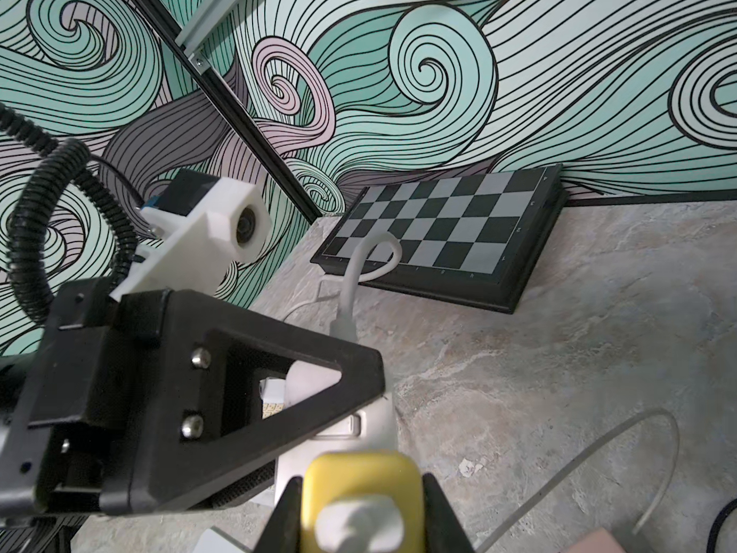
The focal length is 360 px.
The z-distance from the camera to pixel [376, 462] is 7.4 cm.
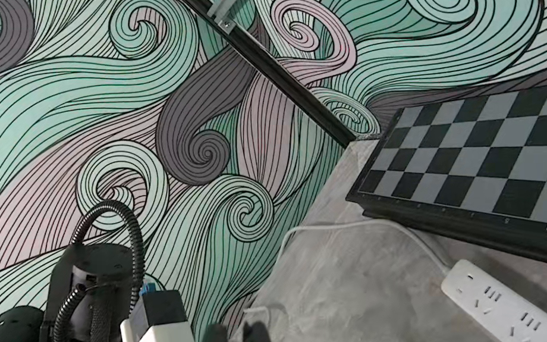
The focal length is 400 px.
The z-distance from the camera to pixel [167, 207] is 80.1 cm.
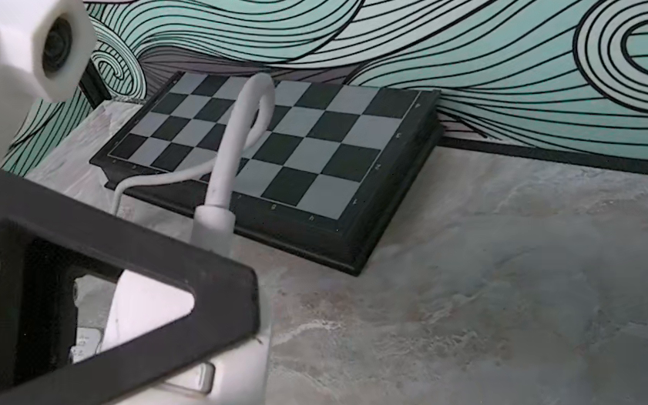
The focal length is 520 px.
The z-distance from the camera to pixel [630, 365] is 36.1 cm.
